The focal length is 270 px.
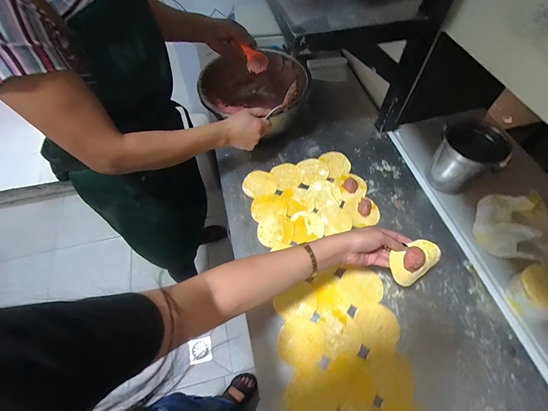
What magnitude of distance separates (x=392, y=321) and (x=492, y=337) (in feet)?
0.590

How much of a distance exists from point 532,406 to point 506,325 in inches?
4.87

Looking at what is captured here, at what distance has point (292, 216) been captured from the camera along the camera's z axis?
0.638 metres

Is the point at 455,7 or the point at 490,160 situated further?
the point at 490,160

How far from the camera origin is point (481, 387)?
1.524 feet

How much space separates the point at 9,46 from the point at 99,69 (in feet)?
0.372

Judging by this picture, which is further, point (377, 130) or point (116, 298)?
point (377, 130)

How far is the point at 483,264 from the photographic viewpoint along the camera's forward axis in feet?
1.919

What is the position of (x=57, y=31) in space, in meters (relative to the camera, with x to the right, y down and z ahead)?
(-0.307, -0.246, 0.387)

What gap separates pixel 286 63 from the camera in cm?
76.1

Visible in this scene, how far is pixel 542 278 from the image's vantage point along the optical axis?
1.616 ft

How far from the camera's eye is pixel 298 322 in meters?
0.517

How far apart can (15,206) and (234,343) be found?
1566 mm

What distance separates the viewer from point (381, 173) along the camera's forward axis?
0.699 m

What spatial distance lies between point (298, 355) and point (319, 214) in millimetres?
299

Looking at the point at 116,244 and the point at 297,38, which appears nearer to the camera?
the point at 297,38

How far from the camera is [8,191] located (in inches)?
62.54

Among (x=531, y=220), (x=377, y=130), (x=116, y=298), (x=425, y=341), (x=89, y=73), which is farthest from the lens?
(x=377, y=130)

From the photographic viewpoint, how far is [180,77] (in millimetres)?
1112

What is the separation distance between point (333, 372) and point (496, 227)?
17.66 inches

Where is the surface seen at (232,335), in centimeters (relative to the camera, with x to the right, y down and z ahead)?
(-18.9, 59.4, 124.9)

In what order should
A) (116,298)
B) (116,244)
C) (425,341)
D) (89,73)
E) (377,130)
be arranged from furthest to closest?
(116,244) > (377,130) > (425,341) > (89,73) > (116,298)

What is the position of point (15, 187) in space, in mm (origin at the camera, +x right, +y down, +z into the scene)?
(-1490, -106, 1574)
